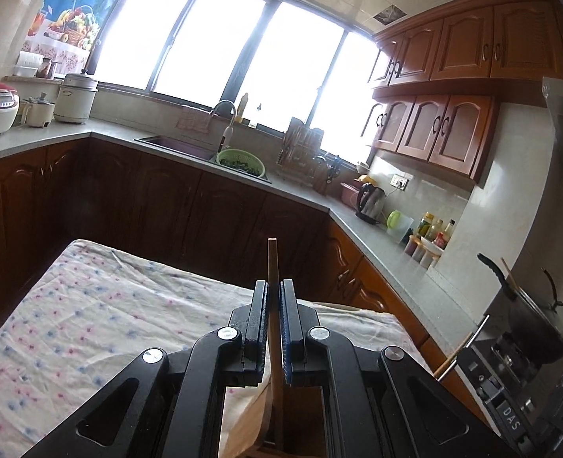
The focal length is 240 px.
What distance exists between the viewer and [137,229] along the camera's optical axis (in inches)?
47.67

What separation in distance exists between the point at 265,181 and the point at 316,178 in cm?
49.5

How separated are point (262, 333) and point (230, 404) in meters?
0.24

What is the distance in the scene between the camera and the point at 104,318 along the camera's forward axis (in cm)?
25.9

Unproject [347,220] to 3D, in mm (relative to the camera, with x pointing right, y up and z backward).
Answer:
(338, 41, -1214)

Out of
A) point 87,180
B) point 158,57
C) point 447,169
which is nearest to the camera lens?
point 447,169

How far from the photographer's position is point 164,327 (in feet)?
1.00

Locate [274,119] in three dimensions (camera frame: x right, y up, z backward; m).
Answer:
(-0.050, 0.859, -1.789)

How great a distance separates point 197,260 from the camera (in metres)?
1.34

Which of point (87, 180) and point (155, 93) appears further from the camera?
point (155, 93)

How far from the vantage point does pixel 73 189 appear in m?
0.95

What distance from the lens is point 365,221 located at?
143.0cm

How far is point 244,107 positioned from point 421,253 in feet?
4.74

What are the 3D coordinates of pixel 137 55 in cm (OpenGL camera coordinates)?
(-116.7, 143.1, -136.1)

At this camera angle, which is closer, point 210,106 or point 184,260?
point 184,260

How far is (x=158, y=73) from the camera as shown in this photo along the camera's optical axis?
1.48 metres

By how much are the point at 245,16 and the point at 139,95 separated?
1.07 m

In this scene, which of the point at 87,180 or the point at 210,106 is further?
the point at 210,106

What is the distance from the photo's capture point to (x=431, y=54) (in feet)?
2.94

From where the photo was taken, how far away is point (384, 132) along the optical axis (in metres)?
1.46

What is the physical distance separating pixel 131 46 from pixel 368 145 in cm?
210.8

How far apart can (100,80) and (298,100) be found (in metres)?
1.75

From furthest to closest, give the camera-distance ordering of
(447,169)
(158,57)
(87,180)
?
(158,57) > (87,180) > (447,169)
